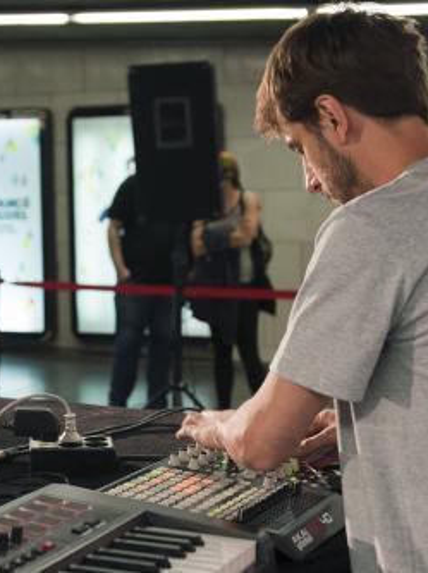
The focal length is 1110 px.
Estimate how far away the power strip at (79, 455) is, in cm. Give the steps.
Edges: (29, 459), (117, 454)
Real size ≈ 15.5 cm
Size in the image = √((117 - 29)² + (459 - 454)²) = 88 px
Depth = focal length · real size / size in the image = 1110 · 15.5 / 88 = 195.5 cm
